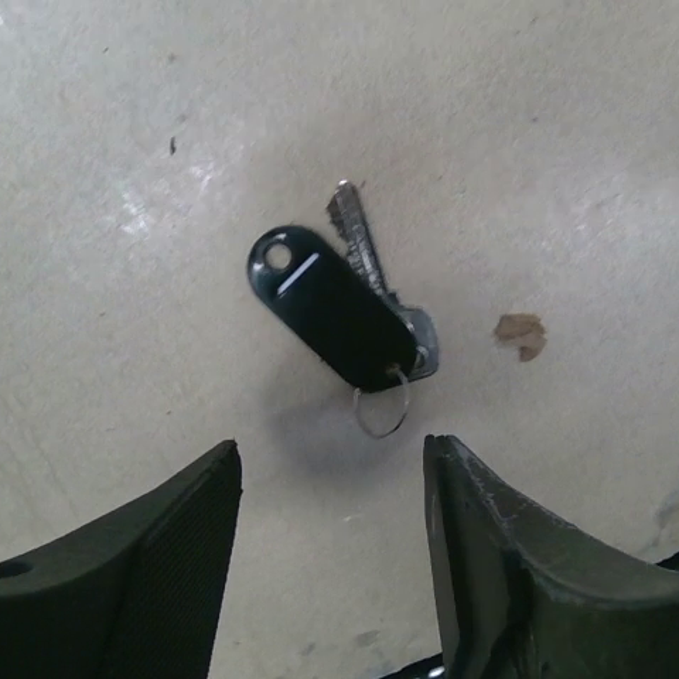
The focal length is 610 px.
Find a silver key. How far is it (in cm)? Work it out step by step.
Location: (344, 208)
Edge pixels: (336, 188), (432, 373)
Size in pixels = √((432 − 336)² + (373 − 188)²) = 208 px
Actual size ≈ 5.2 cm
Distance = focal length × actual size / size in pixels = 610 × 5.2 / 208 = 15.2 cm
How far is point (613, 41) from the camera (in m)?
0.127
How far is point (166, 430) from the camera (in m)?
0.164
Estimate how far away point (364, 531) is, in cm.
17.8
